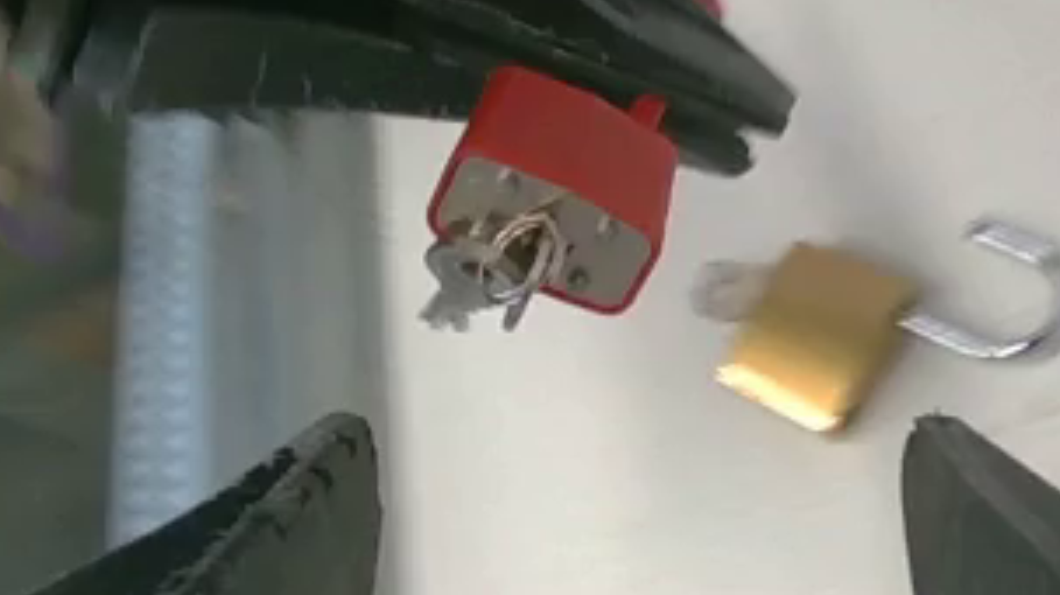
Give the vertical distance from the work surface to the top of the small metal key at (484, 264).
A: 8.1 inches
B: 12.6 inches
A: 8.1 inches
